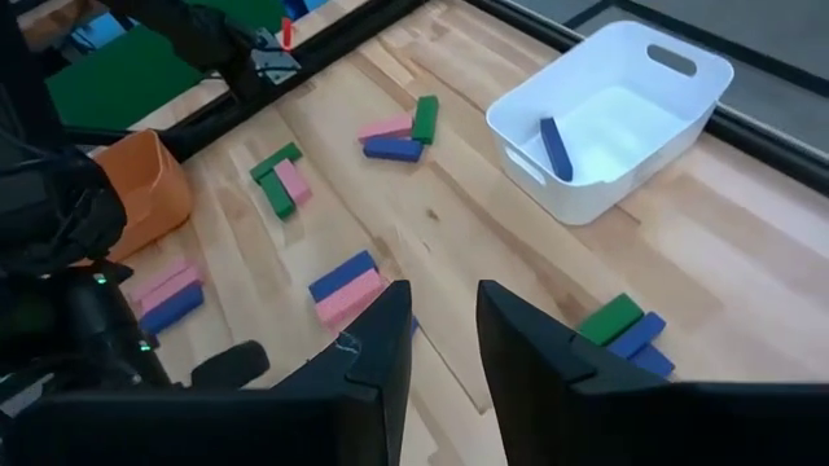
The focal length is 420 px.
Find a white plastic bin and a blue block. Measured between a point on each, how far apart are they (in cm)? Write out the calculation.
White plastic bin: pixel (628, 108), depth ≈ 47.4 cm
Blue block: pixel (358, 264), depth ≈ 45.3 cm
Gap in the image plane ≈ 35.0 cm
Depth gap = 47.4 − 45.3 = 2.1 cm
Straight-line distance = √(gap in the image plane² + depth gap²) = √(35.0² + 2.1²) = 35.1 cm
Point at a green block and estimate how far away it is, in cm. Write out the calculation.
Position in the image: (617, 316)
Opposite edges: (601, 309), (620, 333)
Span in pixels = √((620 − 601)² + (333 − 309)²) = 31 px
Real span ≈ 2.4 cm
Depth = focal length × real span / span in pixels = 420 × 2.4 / 31 = 32.5 cm
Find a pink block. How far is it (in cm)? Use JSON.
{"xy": [294, 185], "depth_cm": 54.3}
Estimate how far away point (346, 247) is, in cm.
48.6
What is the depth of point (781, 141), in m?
0.390
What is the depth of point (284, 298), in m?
0.473
